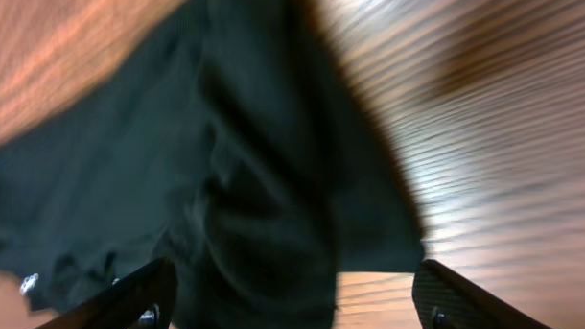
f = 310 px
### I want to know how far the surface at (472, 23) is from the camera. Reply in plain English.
I'd estimate 103 millimeters.

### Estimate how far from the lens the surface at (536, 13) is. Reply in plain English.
I'd estimate 96 millimeters.

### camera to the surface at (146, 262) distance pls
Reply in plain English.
Approximately 246 millimeters.

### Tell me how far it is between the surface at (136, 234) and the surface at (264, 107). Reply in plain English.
They're about 161 millimeters apart.

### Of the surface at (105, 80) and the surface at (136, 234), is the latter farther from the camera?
Yes.

